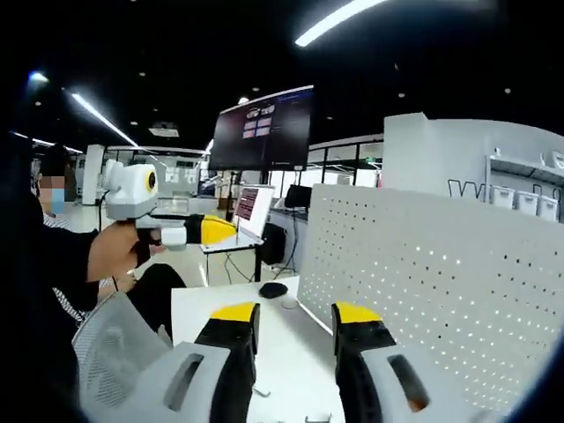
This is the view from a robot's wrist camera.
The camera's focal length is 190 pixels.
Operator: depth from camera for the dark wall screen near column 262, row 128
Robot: ~724 mm.
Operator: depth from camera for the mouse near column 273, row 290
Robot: ~592 mm.
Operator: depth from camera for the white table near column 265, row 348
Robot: ~338 mm.
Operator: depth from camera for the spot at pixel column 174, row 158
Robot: ~4583 mm.
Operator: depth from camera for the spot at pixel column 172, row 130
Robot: ~4006 mm.
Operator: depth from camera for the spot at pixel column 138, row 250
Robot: ~190 mm.
